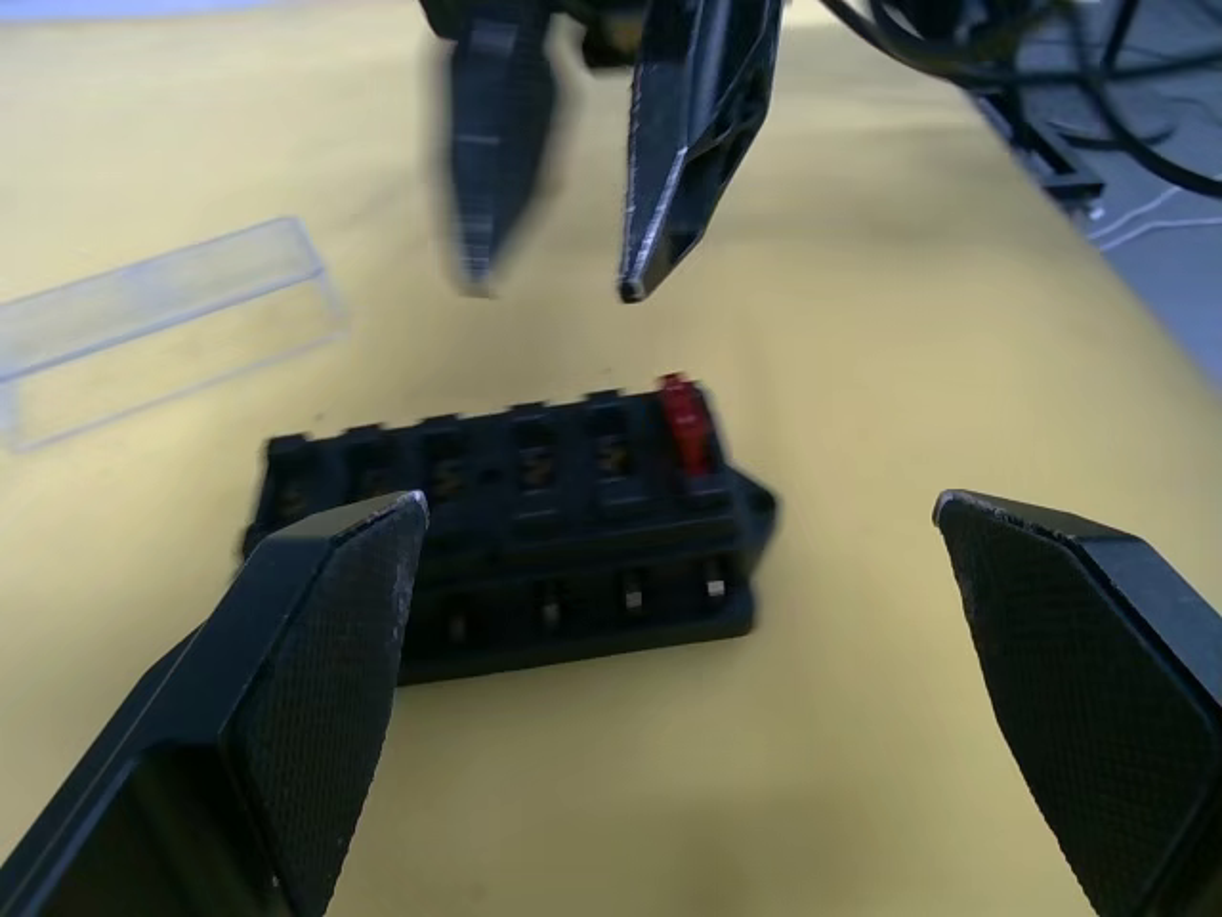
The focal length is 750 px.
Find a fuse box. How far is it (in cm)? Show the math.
Position in the image: (506, 526)
Opposite edges: (491, 414), (530, 665)
Size in pixels = √((530 − 491)² + (665 − 414)²) = 254 px
Physical size ≈ 4.9 cm
Depth = focal length × physical size ÷ size in pixels = 750 × 4.9 ÷ 254 = 14.5 cm
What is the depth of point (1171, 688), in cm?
6.1
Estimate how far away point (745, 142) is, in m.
0.130
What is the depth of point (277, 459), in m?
0.149
